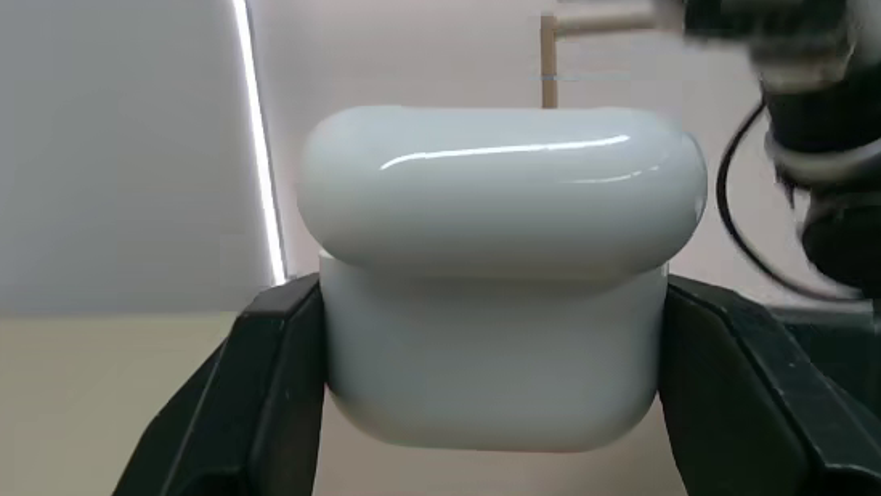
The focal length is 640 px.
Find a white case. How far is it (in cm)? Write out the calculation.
Pixel: (504, 278)
Edge pixels: (321, 277), (666, 282)
Size in pixels = √((666 − 321)² + (282 − 277)²) = 345 px
Real size ≈ 4.8 cm
Depth = focal length × real size ÷ size in pixels = 640 × 4.8 ÷ 345 = 8.9 cm
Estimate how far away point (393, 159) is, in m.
0.075
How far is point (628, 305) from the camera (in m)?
0.085
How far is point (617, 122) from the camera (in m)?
0.076
